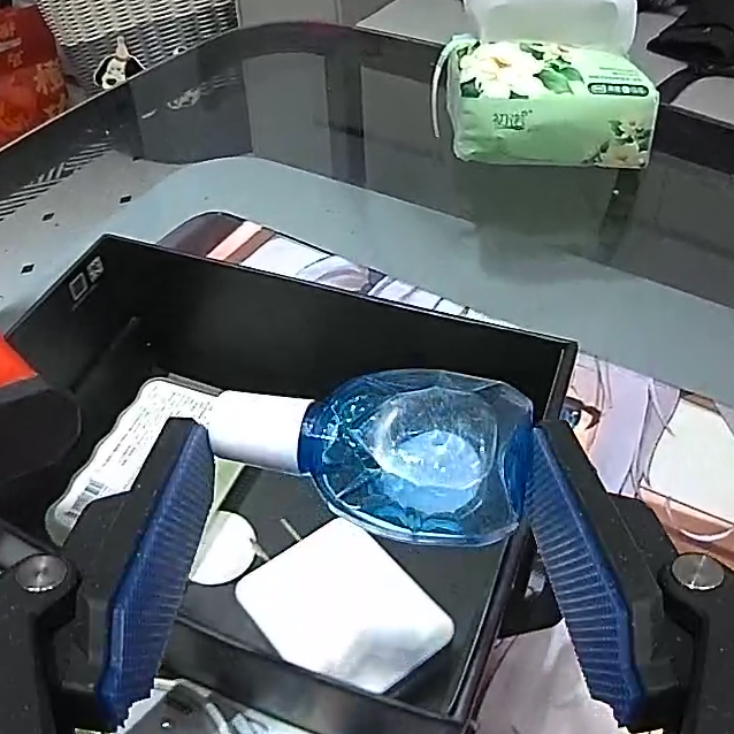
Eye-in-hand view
Prompt: Which is the more compact object in reality, the tissue pack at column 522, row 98 or the white cap at column 249, row 425?
Response: the white cap

Prompt: Is the black box at column 139, row 311 sitting left or right of the tissue pack in the photo?
Response: left

Prompt: So to get the tissue pack to the white cap at column 249, row 425, are we moving it closer to the camera or farther from the camera?
Response: closer

Prompt: To get the tissue pack onto the white cap at column 249, row 425, is the required image direction down or up?
Response: down

Prompt: If the tissue pack were picked up and set down at the white cap at column 249, row 425, which way would it have moved across the image: left or right?
Response: left

